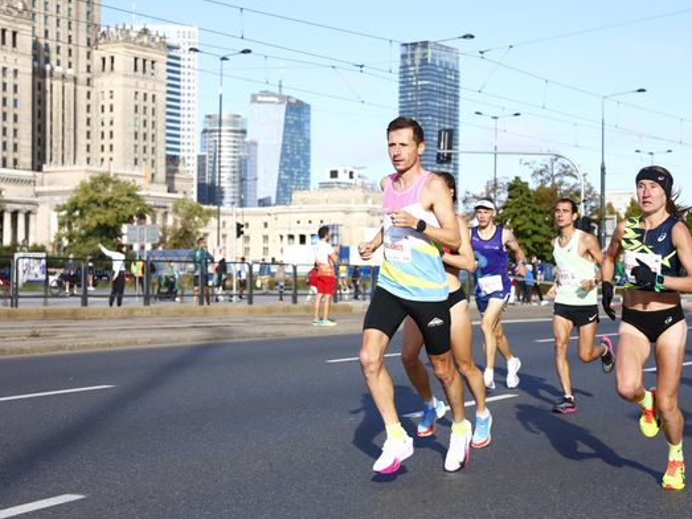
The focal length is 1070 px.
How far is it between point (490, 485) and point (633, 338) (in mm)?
1259

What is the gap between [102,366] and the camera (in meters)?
12.7

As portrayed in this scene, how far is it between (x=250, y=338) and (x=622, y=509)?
13.3m

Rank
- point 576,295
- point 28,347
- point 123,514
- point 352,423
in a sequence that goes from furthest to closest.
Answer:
1. point 28,347
2. point 576,295
3. point 352,423
4. point 123,514

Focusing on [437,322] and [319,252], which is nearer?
[437,322]

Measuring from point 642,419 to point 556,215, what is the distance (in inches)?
149

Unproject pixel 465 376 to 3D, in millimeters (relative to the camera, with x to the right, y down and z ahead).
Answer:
(769, 756, 6922)

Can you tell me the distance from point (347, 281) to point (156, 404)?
78.0ft

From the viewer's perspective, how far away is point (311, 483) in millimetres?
6067

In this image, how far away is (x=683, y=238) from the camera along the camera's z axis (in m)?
6.39

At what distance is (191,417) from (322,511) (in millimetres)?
3341

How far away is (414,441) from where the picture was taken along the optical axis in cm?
760

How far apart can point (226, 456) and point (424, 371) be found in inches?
54.3

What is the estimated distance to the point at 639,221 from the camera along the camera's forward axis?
22.0ft

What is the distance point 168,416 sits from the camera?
8596 mm

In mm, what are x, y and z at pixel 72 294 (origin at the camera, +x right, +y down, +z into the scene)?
(-6183, 792, 24179)

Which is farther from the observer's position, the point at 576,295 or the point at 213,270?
the point at 213,270

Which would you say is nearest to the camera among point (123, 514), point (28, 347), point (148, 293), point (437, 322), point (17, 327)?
point (123, 514)

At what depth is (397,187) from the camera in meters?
6.41

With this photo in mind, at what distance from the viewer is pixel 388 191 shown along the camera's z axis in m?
6.44

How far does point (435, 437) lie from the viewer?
307 inches

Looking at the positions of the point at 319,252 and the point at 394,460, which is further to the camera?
the point at 319,252

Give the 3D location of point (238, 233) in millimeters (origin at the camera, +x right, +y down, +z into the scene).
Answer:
(-5089, -1225, 50861)
